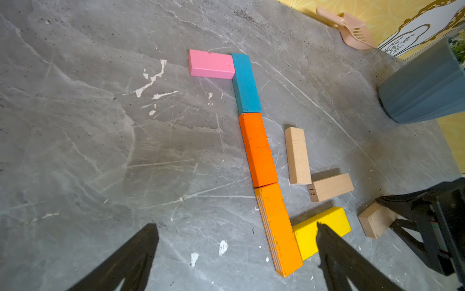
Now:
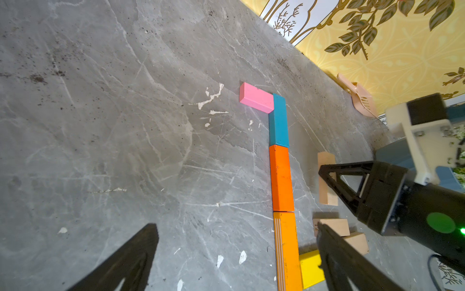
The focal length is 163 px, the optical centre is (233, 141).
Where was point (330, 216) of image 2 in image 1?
[328, 174]
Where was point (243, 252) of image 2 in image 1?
[223, 241]
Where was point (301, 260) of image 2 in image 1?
[295, 231]
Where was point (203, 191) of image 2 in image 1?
[159, 189]
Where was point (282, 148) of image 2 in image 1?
[253, 114]
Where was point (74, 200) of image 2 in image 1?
out of view
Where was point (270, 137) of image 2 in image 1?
[238, 106]
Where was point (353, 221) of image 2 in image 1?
[357, 173]
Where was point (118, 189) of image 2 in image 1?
[47, 215]
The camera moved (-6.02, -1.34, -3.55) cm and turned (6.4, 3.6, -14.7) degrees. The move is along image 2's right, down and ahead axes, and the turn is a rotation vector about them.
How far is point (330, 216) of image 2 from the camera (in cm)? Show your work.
Same point in image 1: (328, 174)
Lens distortion: small
With the camera's turn undone = (328, 174) rotated by (-6.4, -3.6, 14.7) degrees = (304, 214)
Shift in x = 304 - 330 = -26 px
Pixels from centre = 304 - 233 = 71 px
Depth = (focal length × move right - pixels from centre × move ahead) / shift = (163 × (-6.02) - 71 × (-3.55)) / (-26) = (-981.26 - (-252.05)) / (-26) = -729.21 / (-26) = 28.0 cm
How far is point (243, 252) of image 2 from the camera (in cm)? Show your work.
Same point in image 1: (223, 241)
Lens distortion: small, but non-square pixels can throw off triangulation
Depth ≈ 19.2 cm
